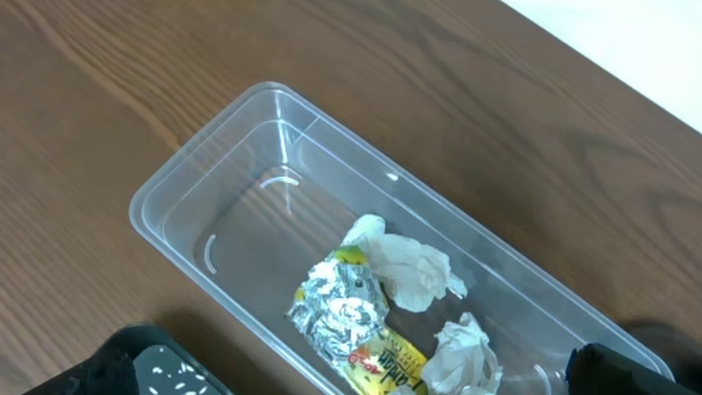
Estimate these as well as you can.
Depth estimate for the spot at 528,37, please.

around 49 cm

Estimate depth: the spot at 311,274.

around 33 cm

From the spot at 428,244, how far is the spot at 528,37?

around 28 cm

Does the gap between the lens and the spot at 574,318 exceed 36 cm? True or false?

false

